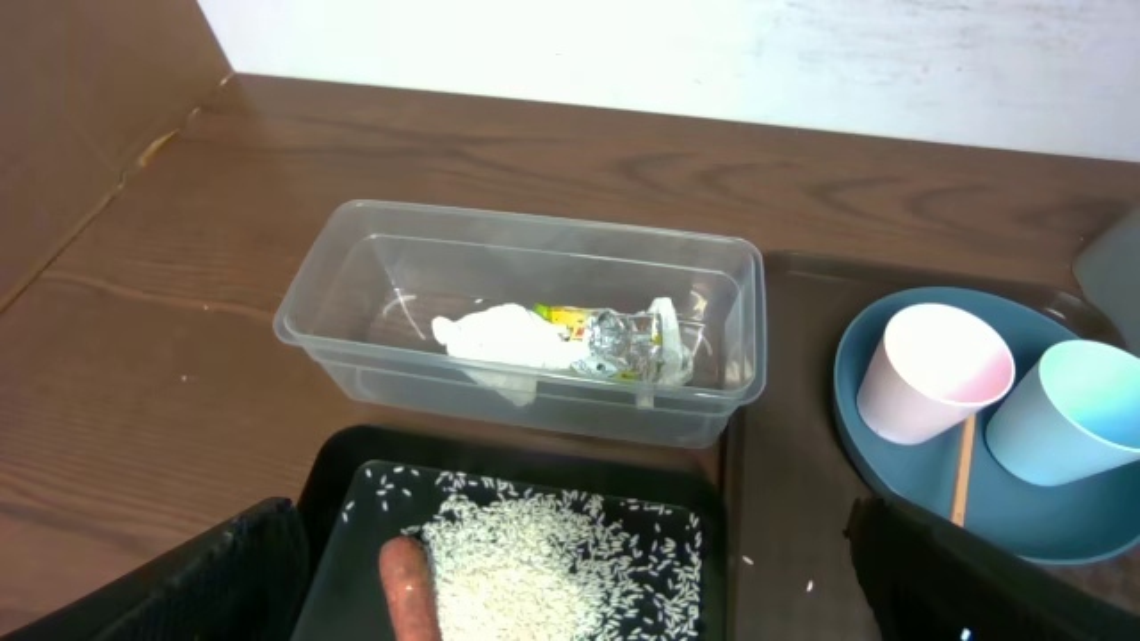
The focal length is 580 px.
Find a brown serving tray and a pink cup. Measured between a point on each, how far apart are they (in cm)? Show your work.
Brown serving tray: pixel (793, 483), depth ≈ 40.3 cm
Pink cup: pixel (939, 373), depth ≈ 38.7 cm
Offset across the image ≈ 12.2 cm
Depth offset = 40.3 - 38.7 = 1.6 cm
Distance = sqrt(offset across the image^2 + depth offset^2) = sqrt(12.2^2 + 1.6^2) = 12.3 cm
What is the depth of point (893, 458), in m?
0.404
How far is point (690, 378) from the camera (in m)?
0.419
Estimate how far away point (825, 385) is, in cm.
44.6
